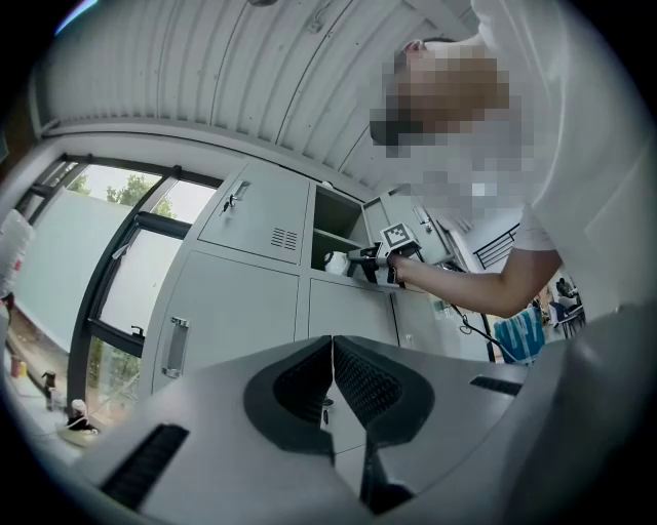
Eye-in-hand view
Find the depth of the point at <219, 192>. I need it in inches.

Approximately 15.1 in

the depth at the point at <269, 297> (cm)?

Approximately 32.0 cm

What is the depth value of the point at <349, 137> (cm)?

Approximately 131.1 cm

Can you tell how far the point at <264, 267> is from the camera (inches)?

Approximately 13.7 in

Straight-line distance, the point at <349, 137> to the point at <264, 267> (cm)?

Approximately 163.1 cm

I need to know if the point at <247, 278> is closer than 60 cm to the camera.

Yes

